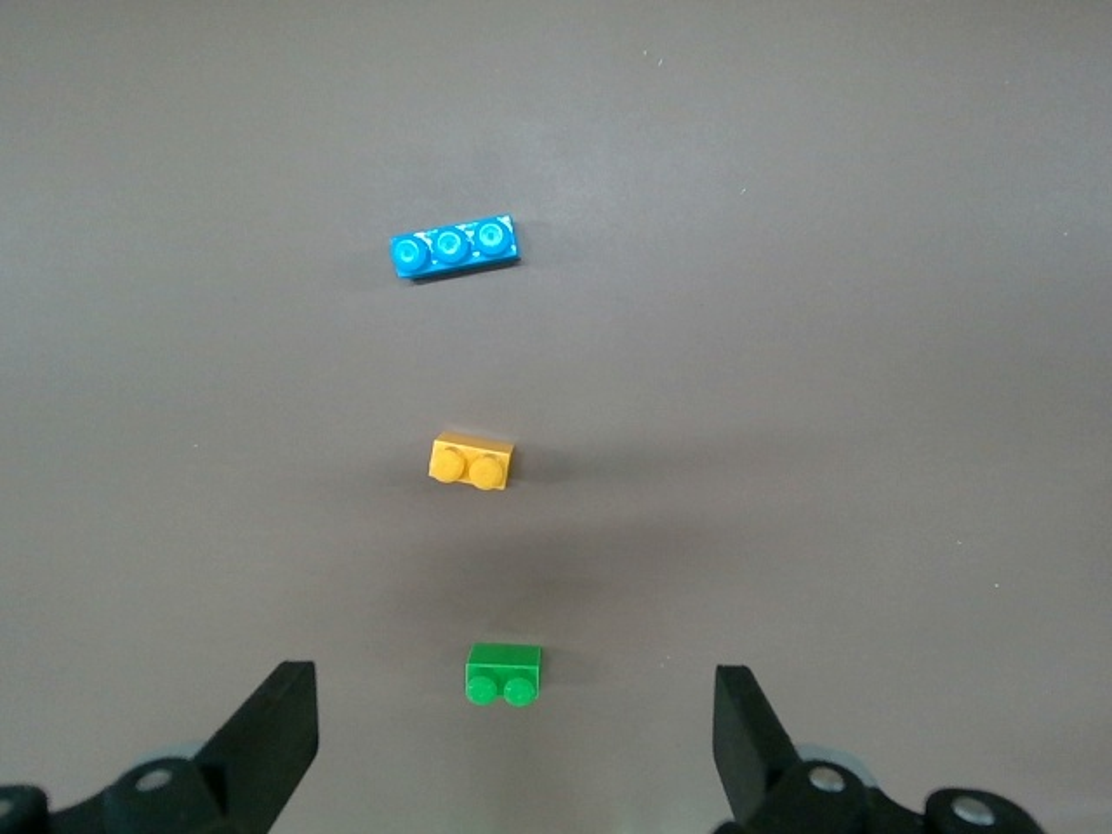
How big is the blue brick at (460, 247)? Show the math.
Real span ≈ 9.4 cm
Edge pixels: (392, 261), (515, 237)
Span in the image = √((515 - 392)² + (261 - 237)²) = 125 px
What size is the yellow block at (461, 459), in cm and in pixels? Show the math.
Real span ≈ 6.3 cm
Edge pixels: (431, 454), (508, 468)
Span in the image = √((508 - 431)² + (468 - 454)²) = 78 px
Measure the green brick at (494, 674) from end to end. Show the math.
Real span ≈ 6.3 cm
Edge pixels: (466, 673), (539, 676)
Span in the image = √((539 - 466)² + (676 - 673)²) = 73 px
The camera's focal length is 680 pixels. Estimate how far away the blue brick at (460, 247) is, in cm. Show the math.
Depth = focal length × real span / span in the image = 680 × 9.4 / 125 = 51.1 cm
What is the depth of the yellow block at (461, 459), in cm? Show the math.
Depth = focal length × real span / span in the image = 680 × 6.3 / 78 = 54.9 cm
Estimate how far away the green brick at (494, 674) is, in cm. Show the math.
Depth = focal length × real span / span in the image = 680 × 6.3 / 73 = 58.7 cm
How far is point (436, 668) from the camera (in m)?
0.62
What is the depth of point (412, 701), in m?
0.63
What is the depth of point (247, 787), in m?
0.12
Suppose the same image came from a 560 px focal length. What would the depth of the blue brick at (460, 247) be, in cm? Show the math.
Depth = focal length × real span / span in the image = 560 × 9.4 / 125 = 42.1 cm
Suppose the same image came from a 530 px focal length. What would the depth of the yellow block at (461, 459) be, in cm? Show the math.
Depth = focal length × real span / span in the image = 530 × 6.3 / 78 = 42.8 cm
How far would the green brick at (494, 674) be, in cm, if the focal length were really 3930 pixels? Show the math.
Depth = focal length × real span / span in the image = 3930 × 6.3 / 73 = 339.2 cm
